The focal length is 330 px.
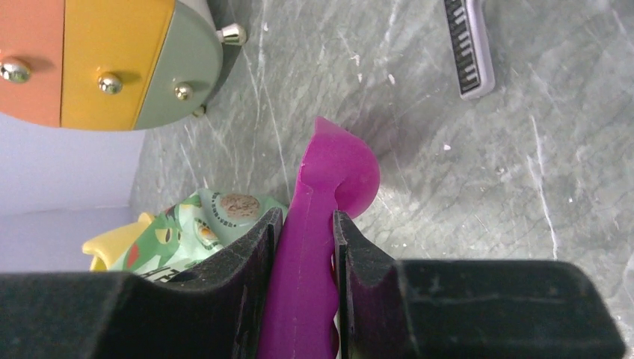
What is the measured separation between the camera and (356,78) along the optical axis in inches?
10.51

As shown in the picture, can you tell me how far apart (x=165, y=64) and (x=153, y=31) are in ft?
0.152

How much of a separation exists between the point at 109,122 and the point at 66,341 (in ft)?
1.524

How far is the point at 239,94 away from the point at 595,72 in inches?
13.95

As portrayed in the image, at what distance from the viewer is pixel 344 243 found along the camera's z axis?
103 millimetres

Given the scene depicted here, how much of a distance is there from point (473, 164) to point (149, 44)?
12.68 inches

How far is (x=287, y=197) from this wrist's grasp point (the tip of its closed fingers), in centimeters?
20.4

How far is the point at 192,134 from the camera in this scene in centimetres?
53.8

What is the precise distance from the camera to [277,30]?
1.129 feet

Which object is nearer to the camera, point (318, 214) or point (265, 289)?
point (265, 289)

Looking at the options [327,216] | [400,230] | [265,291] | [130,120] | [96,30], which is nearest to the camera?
[265,291]

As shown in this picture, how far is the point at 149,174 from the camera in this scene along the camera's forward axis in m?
0.747

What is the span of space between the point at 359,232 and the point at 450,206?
0.122m

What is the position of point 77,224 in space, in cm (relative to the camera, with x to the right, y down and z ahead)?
(-66.0, 12.4, 86.3)

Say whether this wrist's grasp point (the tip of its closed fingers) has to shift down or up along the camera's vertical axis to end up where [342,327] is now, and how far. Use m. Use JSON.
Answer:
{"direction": "down", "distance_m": 0.022}

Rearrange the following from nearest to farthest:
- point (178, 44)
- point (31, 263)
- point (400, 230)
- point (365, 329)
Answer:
point (365, 329) → point (400, 230) → point (178, 44) → point (31, 263)

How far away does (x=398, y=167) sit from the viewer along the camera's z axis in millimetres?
244

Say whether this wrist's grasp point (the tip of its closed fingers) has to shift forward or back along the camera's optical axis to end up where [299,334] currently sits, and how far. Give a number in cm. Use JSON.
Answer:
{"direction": "back", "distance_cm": 5.9}

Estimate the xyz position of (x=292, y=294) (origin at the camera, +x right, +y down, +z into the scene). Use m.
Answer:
(-0.009, 0.036, 0.102)

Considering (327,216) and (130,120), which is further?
(130,120)

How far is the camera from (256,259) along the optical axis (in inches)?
3.73

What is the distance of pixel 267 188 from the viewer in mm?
379

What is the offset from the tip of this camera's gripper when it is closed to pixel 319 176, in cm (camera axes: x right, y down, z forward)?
(0.4, -2.0, 2.3)

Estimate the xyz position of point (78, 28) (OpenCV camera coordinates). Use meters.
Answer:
(-0.217, -0.133, 0.285)

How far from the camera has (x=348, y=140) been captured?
19.7 centimetres

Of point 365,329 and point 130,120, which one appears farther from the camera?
point 130,120

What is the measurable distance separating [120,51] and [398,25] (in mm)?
271
